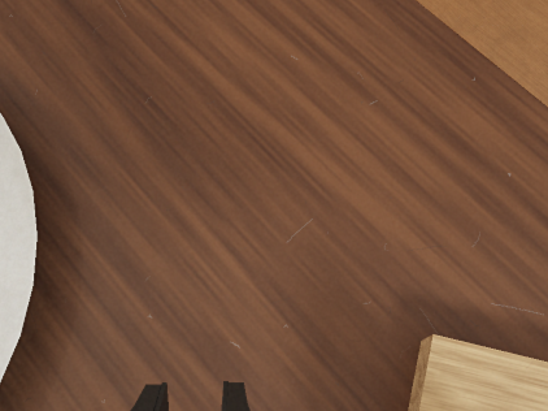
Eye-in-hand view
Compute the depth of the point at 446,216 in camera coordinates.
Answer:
I'd say 24 cm.
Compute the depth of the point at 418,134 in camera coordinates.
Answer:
I'd say 25 cm.
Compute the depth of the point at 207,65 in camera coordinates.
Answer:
I'd say 27 cm.
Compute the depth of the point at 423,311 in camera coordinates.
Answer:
I'd say 22 cm.
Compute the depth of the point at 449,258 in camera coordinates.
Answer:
I'd say 23 cm.
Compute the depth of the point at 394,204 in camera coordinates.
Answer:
I'd say 24 cm.
